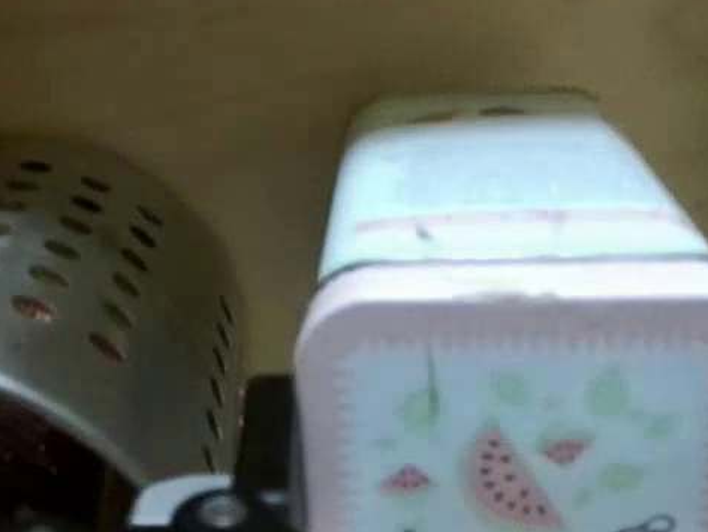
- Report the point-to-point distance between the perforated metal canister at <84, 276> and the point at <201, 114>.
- It's about 8.5 cm.
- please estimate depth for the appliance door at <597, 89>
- I can't answer that: there isn't an appliance door in the photo.
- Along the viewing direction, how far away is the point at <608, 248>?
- Its depth is about 15.0 cm.
